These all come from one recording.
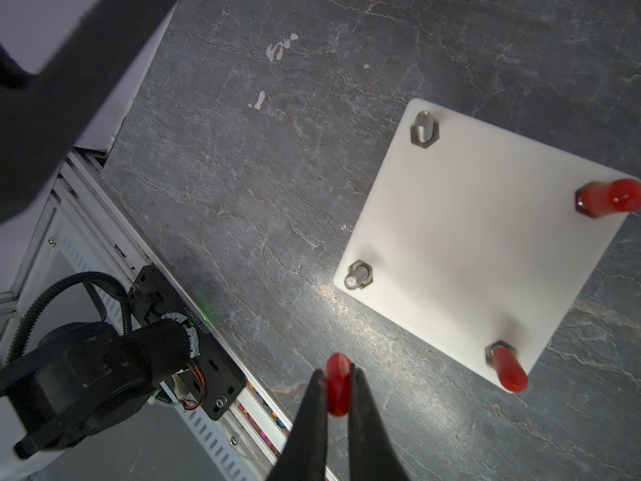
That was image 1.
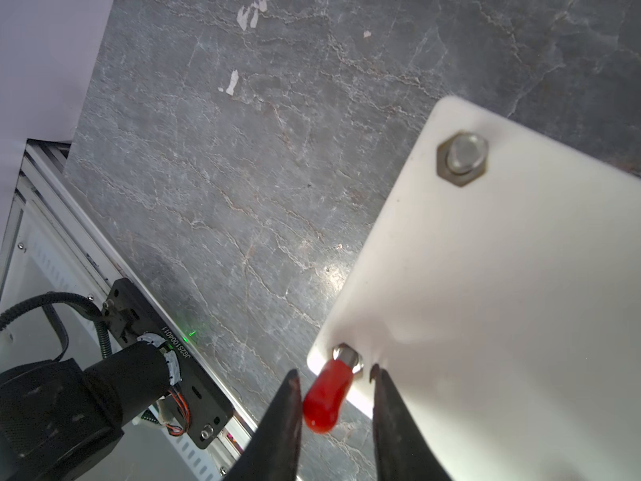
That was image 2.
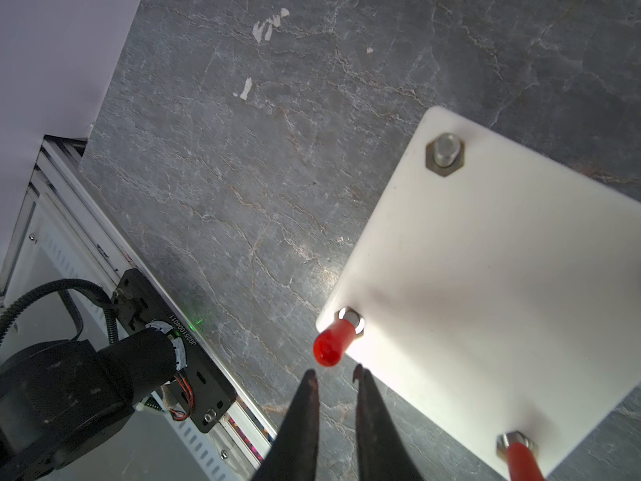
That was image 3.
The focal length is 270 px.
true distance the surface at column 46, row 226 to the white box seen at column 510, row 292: 55.4 centimetres
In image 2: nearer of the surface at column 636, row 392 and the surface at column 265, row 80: the surface at column 636, row 392
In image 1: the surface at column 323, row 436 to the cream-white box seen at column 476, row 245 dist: 10.5 centimetres
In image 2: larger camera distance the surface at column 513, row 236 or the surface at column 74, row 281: the surface at column 74, row 281
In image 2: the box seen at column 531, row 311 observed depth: 7.7 centimetres
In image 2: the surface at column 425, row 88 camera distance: 17.4 centimetres
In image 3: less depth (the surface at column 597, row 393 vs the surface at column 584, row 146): the surface at column 597, row 393
